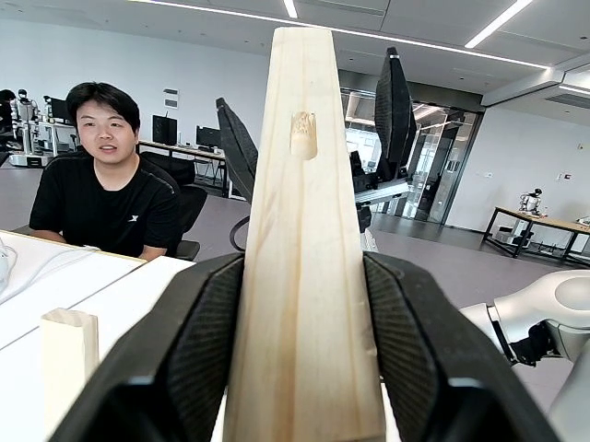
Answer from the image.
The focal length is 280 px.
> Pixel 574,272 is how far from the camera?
about 29.5 cm
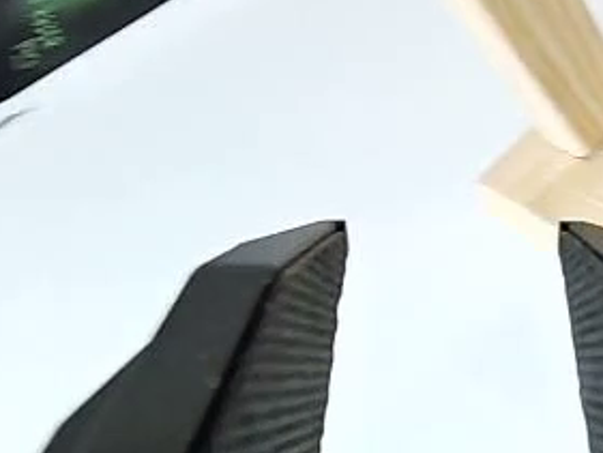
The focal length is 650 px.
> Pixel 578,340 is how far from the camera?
about 8.9 cm
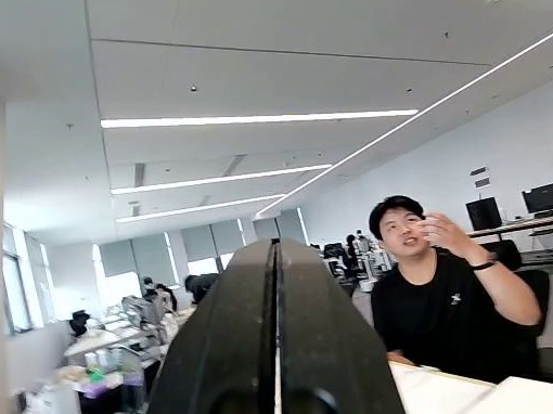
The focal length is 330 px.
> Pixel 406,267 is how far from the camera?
about 107.2 cm
